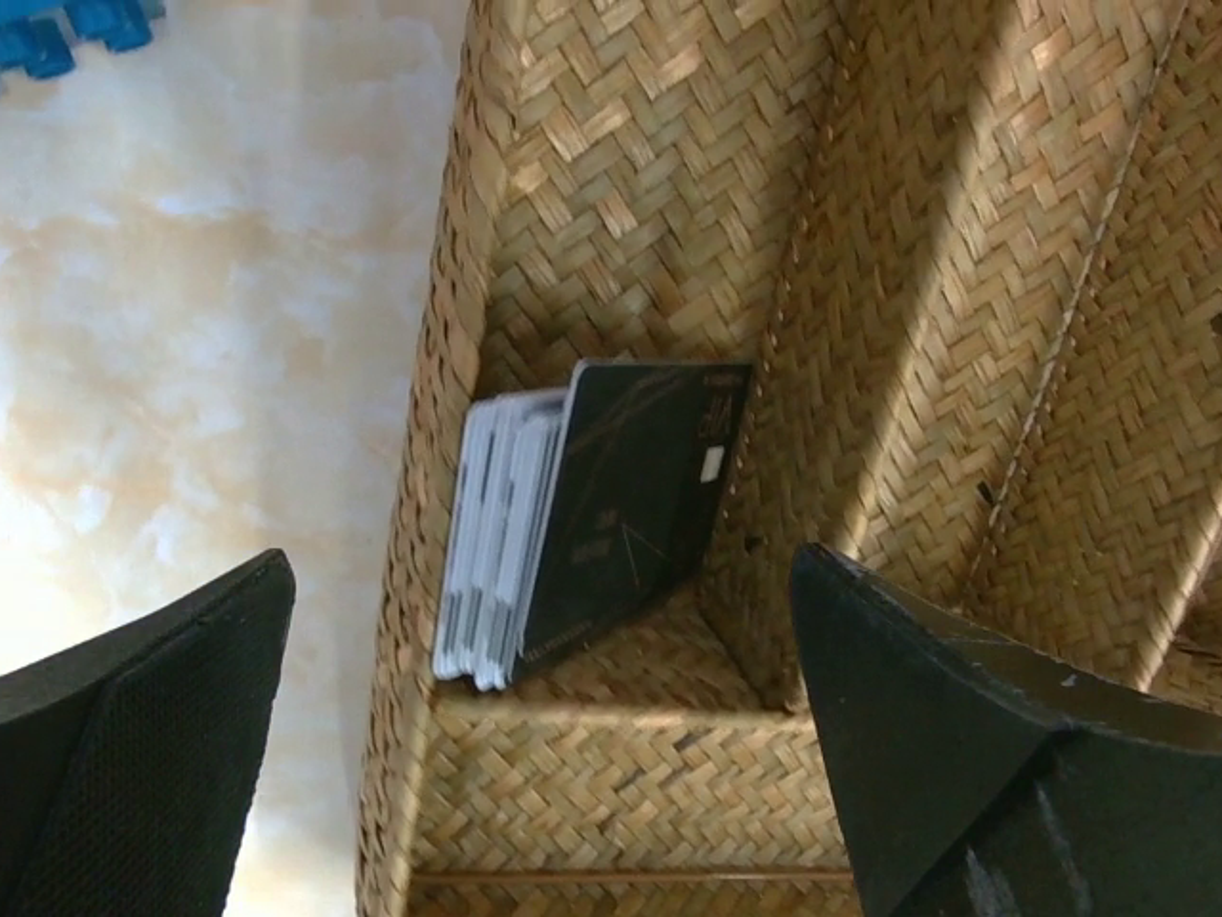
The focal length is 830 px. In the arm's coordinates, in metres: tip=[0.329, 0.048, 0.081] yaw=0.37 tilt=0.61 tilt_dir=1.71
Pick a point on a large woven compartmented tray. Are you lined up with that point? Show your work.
Large woven compartmented tray: pixel (1087, 463)
Spot straight below the gripper: (544, 560)
Error right in the image: about 0.149 m
Error up in the image: about 0.001 m
Image right, in the arm's axes = (cos(yaw), sin(yaw)) = (cos(0.37), sin(0.37)) = (0.932, 0.362)
Image up, in the arm's axes = (-sin(yaw), cos(yaw)) = (-0.362, 0.932)
Move = error right * image right + error up * image up = 0.149 * (0.932, 0.362) + 0.001 * (-0.362, 0.932) = (0.139, 0.055) m
New position = tip + move = (0.329, 0.048) + (0.139, 0.055) = (0.468, 0.103) m
Length of the move = sqrt(0.139^2 + 0.055^2) = 0.149 m
Lined up (within 0.02 m)? 0.149 >= 0.02, so no
